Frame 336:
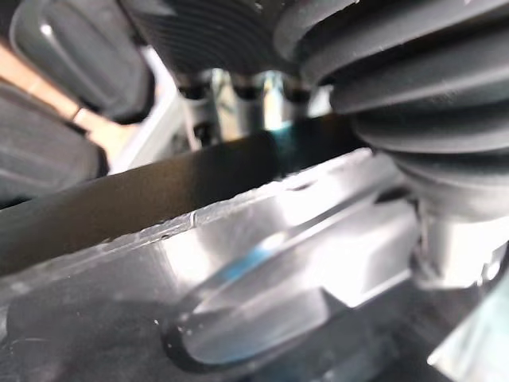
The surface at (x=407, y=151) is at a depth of 7 centimetres.
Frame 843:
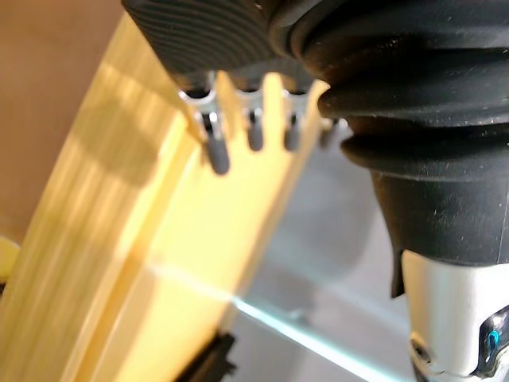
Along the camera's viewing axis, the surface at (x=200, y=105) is 10 centimetres out.
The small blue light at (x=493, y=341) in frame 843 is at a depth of 8 centimetres.
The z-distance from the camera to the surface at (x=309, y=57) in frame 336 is 7 centimetres.
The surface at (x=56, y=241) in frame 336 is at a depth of 7 centimetres.
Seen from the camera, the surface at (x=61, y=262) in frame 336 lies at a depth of 7 centimetres.
